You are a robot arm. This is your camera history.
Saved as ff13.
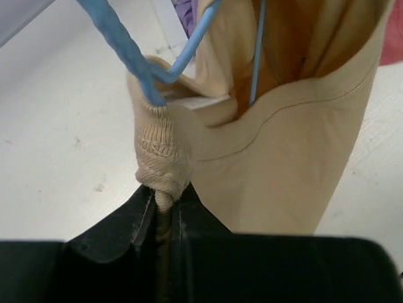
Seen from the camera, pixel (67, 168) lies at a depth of 51 centimetres.
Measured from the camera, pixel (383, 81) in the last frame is 45 centimetres away.
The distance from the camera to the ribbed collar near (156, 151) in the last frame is 10 centimetres.
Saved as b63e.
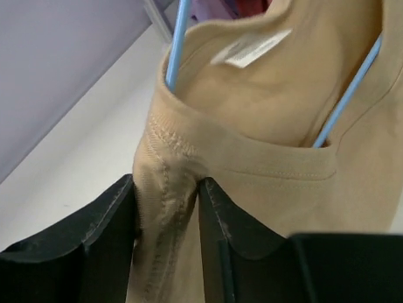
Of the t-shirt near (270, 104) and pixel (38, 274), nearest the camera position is pixel (38, 274).
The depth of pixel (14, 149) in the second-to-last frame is 54 centimetres.
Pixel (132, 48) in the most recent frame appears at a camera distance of 76 centimetres.
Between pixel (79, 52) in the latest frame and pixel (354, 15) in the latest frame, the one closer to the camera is pixel (354, 15) in the latest frame.
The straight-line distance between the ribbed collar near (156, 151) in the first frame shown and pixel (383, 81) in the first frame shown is 44 centimetres.
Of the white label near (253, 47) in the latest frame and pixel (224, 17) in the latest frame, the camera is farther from pixel (224, 17) in the latest frame.
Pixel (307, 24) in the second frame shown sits 17 centimetres from the camera.
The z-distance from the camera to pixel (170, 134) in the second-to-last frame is 10 centimetres.
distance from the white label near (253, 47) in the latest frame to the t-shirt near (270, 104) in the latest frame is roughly 3 centimetres
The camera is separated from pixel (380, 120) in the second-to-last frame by 44 centimetres.
